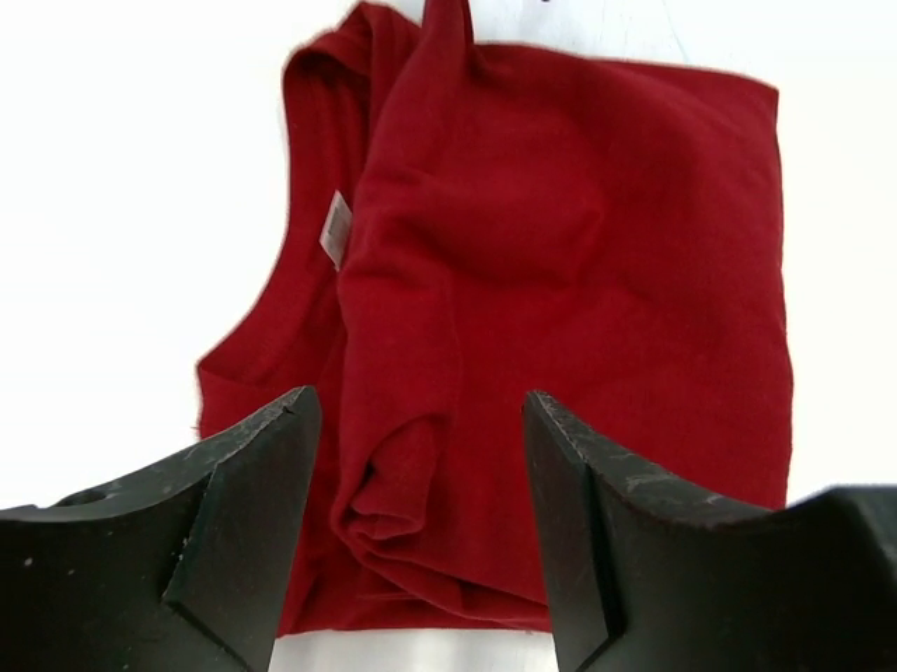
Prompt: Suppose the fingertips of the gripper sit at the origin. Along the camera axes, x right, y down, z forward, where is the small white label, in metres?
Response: [-0.037, -0.067, 0.087]

